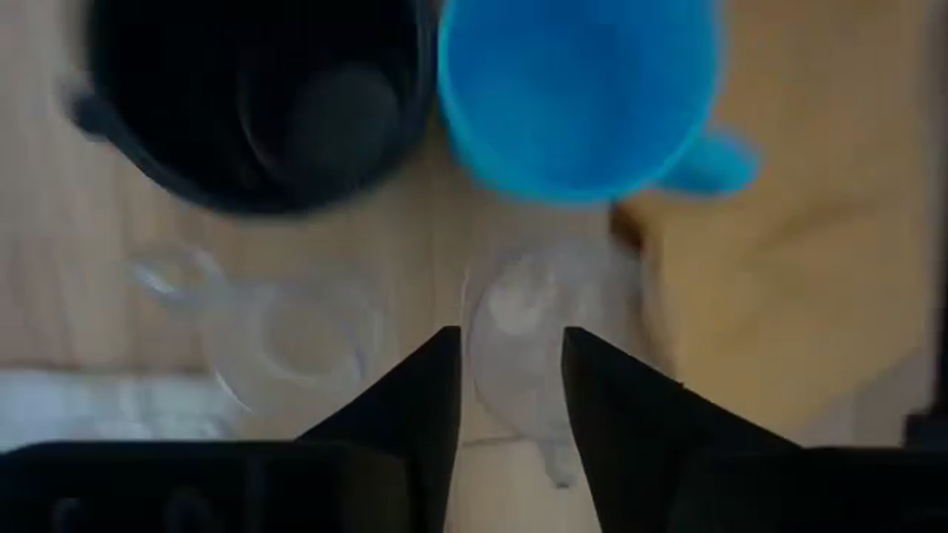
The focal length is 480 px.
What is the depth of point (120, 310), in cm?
27.1
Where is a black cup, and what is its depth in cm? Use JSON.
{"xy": [193, 52], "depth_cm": 17.7}
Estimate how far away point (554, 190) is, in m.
0.15
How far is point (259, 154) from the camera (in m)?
0.22
